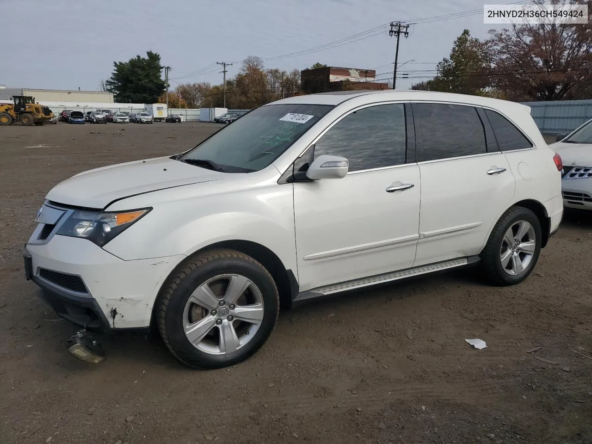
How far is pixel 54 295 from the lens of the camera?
293 centimetres

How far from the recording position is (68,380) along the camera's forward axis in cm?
306

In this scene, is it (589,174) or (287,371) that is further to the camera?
(589,174)

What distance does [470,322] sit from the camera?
3.96m

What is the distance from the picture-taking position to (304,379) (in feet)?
10.2

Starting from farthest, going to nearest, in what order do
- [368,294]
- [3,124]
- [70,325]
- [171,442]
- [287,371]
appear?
[3,124] → [368,294] → [70,325] → [287,371] → [171,442]

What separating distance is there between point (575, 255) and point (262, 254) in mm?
4326

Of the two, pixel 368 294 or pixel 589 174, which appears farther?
pixel 589 174

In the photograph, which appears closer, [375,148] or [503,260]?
[375,148]

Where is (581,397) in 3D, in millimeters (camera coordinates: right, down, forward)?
(1738, 1067, 2908)

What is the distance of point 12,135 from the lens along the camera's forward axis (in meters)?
29.7

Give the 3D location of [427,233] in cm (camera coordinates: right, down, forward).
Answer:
(107, 9, 388)

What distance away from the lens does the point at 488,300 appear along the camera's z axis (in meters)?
4.39

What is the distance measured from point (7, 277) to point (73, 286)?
2.43m

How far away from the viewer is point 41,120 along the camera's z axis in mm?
44250

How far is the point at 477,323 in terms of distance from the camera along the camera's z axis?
12.9 ft

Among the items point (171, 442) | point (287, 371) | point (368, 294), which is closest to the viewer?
point (171, 442)

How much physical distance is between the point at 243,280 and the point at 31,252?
139 cm

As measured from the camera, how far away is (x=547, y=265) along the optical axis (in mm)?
5391

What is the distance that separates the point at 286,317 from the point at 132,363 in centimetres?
131

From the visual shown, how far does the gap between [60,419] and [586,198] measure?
22.5 feet

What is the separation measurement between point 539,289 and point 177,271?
358 centimetres

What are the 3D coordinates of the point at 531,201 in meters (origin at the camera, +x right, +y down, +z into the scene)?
(2.25, -0.20, 4.56)
